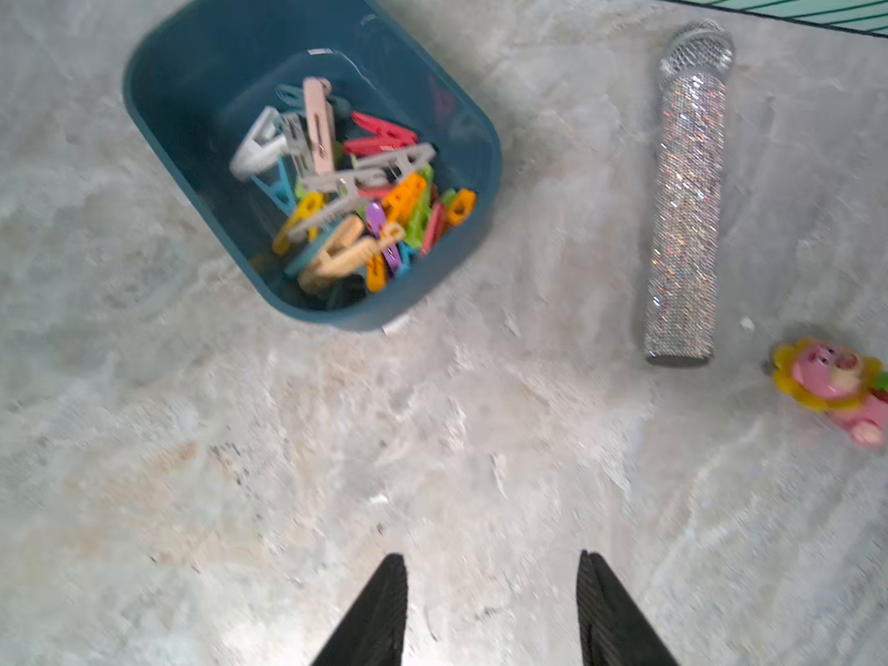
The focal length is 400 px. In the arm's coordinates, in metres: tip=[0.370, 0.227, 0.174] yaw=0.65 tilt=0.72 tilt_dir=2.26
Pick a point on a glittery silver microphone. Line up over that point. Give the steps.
Glittery silver microphone: at (683, 202)
Where the gripper would land: (490, 503)
Gap right in the image ≈ 0.126 m
Gap up in the image ≈ 0.178 m
Image right, in the arm's axes = (cos(yaw), sin(yaw)) = (cos(0.65), sin(0.65)) = (0.796, 0.605)
Image up, in the arm's axes = (-sin(yaw), cos(yaw)) = (-0.605, 0.796)
Move = gap right × image right + gap up × image up = 0.126 × (0.796, 0.605) + 0.178 × (-0.605, 0.796) = (-0.007, 0.218) m
Goal = tip + move = (0.370, 0.227) + (-0.007, 0.218) = (0.363, 0.445) m
Distance to move = √((-0.007)² + 0.218²) = 0.218 m
Already lined up (within 0.02 m)? 0.218 ≥ 0.02, so no
